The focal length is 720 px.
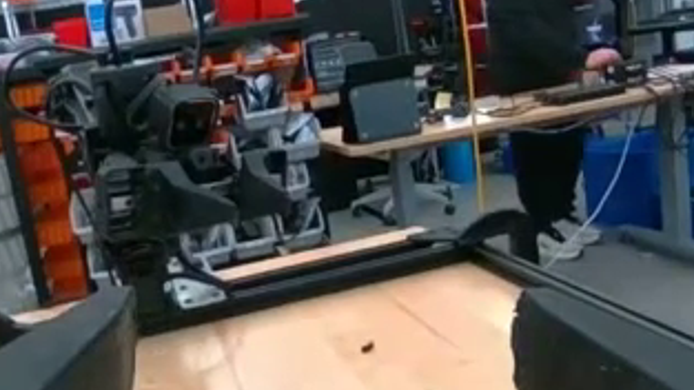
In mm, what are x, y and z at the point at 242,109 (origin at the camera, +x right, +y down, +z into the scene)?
(-342, -276, 2303)

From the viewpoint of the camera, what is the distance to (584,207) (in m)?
3.61

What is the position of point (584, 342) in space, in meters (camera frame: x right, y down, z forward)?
(0.028, 0.018, 0.091)

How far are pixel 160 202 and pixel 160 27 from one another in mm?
1941

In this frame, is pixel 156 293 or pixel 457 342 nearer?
pixel 457 342

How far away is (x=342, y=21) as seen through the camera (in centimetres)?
484.8

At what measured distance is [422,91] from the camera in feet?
8.90

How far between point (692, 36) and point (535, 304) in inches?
221.15

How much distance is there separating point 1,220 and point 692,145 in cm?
289.1

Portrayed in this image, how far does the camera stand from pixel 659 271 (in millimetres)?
3007

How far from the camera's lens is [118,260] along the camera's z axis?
715mm

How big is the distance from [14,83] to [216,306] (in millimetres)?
1968

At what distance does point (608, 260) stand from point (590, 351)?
3319 millimetres

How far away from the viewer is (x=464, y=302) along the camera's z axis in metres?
0.72

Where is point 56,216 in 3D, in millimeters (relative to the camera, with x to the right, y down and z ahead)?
(-1053, 77, 2488)

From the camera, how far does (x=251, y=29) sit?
2.29 m

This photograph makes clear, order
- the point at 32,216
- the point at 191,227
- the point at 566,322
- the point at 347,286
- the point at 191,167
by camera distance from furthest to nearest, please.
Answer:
the point at 32,216, the point at 347,286, the point at 191,167, the point at 191,227, the point at 566,322

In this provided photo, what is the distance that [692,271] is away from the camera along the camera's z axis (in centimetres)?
296.7

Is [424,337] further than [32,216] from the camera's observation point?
No

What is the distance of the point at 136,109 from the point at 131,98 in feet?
0.03

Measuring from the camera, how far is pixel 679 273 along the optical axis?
117.40 inches

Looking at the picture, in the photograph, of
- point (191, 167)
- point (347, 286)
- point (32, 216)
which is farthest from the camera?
point (32, 216)
